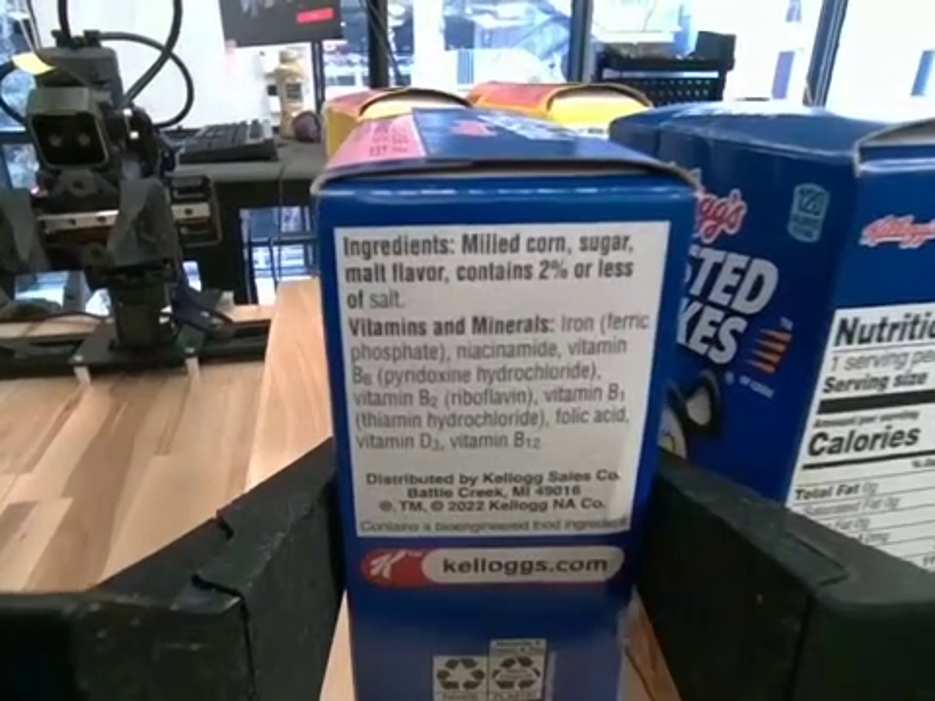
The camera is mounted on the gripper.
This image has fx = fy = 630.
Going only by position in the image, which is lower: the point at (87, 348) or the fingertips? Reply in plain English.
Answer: The fingertips are lower in the image.
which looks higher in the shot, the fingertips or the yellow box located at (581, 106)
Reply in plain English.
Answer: The yellow box located at (581, 106) is higher in the shot.
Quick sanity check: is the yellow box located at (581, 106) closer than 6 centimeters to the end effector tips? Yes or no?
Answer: No
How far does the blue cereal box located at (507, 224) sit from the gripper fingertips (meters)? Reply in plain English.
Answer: The gap between the jaw tips and the blue cereal box located at (507, 224) is about 0.05 meters.
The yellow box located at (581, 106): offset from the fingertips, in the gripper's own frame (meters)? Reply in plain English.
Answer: In the end effector's own frame, reaching the yellow box located at (581, 106) takes a move of 0.04 meters right, 0.06 meters up and 0.12 meters forward.
